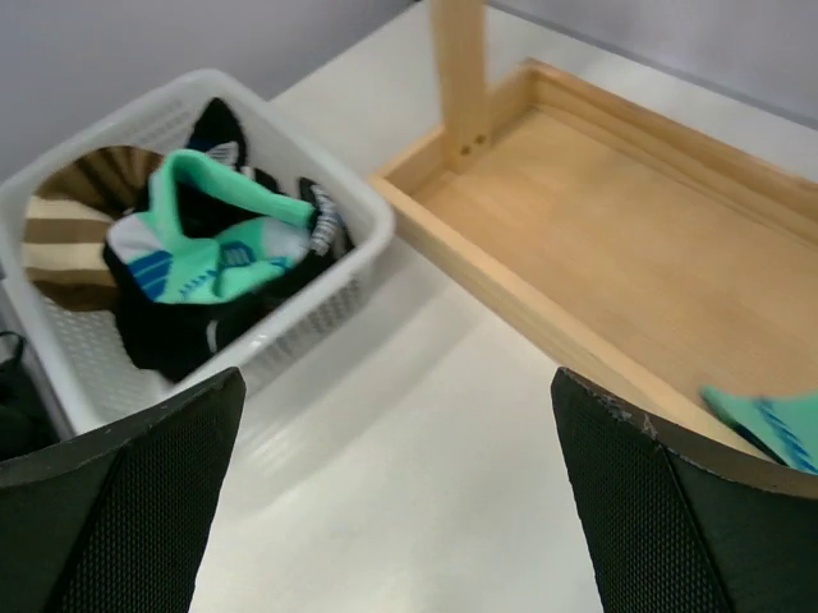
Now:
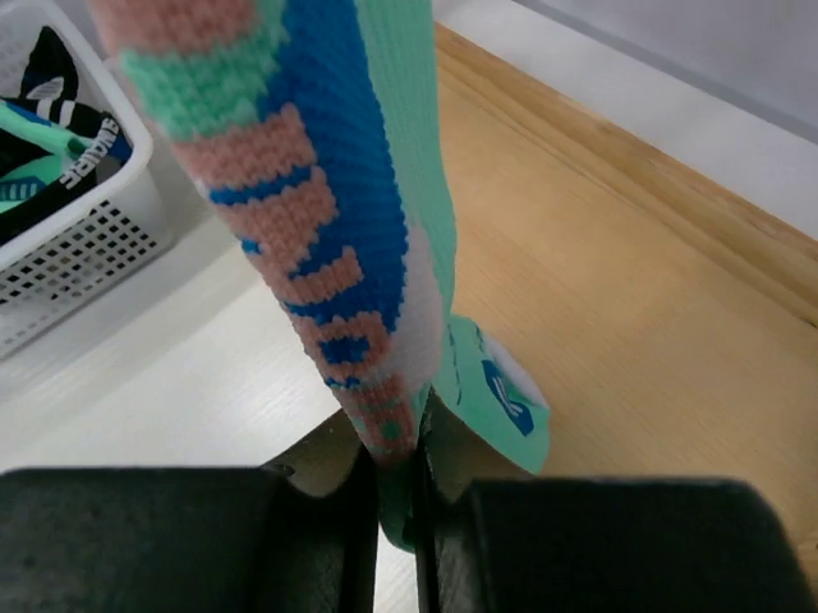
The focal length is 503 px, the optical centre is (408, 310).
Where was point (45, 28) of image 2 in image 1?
[215, 99]
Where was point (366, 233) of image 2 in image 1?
moved
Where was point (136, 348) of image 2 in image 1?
[356, 406]
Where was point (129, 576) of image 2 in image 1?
on the gripper
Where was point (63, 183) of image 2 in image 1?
[319, 252]
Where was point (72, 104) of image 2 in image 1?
[250, 169]
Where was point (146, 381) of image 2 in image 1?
[377, 438]
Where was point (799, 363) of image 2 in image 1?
out of view
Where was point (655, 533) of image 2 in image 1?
on the gripper
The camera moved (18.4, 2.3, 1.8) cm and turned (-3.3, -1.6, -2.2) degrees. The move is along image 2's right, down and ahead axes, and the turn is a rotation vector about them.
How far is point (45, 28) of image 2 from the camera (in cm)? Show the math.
Same point in image 1: (215, 99)
Lens distortion: small
With the camera's turn undone = (215, 99) rotated by (3.3, 1.6, 2.2) degrees = (235, 59)
Disparity in x = 235 - 45 = 190 px
Pixels from centre = 235 - 408 = -173 px
Depth = (focal length * move right - pixels from centre * move ahead) / disparity = (503 * 18.4 - (-173) * 1.8) / 190 = (9255.2 - (-311.4)) / 190 = 9566.6 / 190 = 50.4 cm
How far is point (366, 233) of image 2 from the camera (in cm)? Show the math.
Same point in image 1: it moved, so can't triangulate
Estimated depth ≈ 6.1 cm
